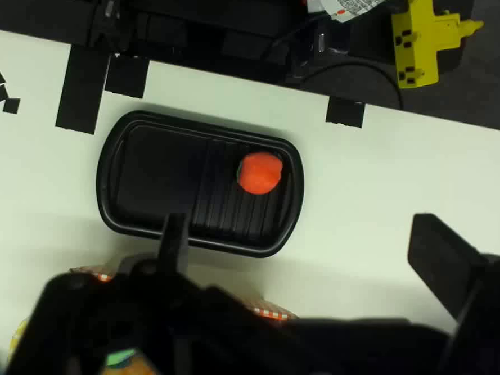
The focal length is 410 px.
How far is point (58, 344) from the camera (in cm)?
8.7
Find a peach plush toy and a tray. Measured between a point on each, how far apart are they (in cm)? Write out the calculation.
Peach plush toy: at (260, 173), depth ≈ 48.8 cm
Tray: at (158, 173), depth ≈ 53.8 cm
Difference in the image plane ≈ 12.7 cm
Depth difference = 53.8 - 48.8 = 5.0 cm
Straight-line distance = √(difference in the image plane² + depth difference²) = √(12.7² + 5.0²) = 13.6 cm
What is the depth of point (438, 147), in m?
0.552
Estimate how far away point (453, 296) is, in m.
0.131
